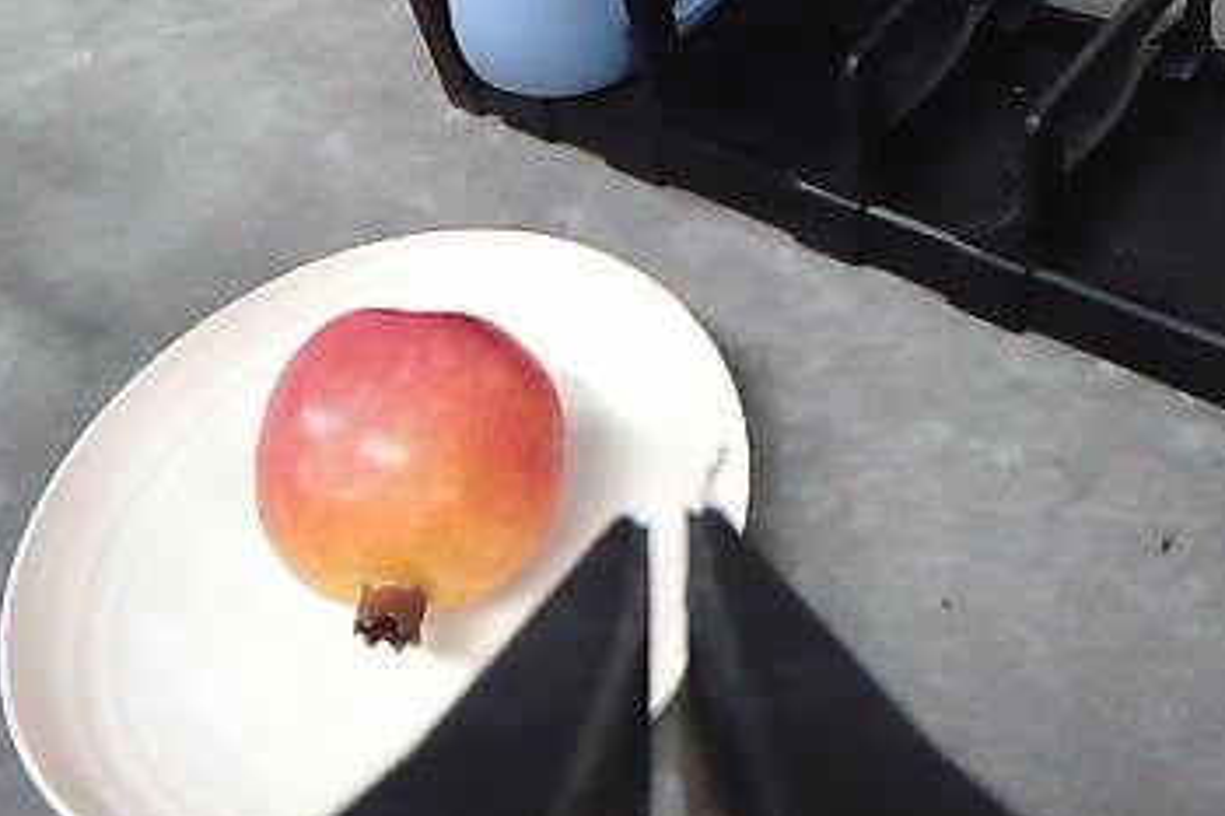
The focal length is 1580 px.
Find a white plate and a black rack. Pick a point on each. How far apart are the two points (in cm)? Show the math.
White plate: at (201, 709), depth ≈ 40.2 cm
Black rack: at (1111, 183), depth ≈ 47.2 cm
Gap in the image plane ≈ 28.4 cm
Depth gap = 47.2 - 40.2 = 7.0 cm
Distance = √(gap in the image plane² + depth gap²) = √(28.4² + 7.0²) = 29.2 cm
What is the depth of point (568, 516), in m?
0.431
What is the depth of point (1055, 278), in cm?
43.2
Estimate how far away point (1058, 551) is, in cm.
39.6
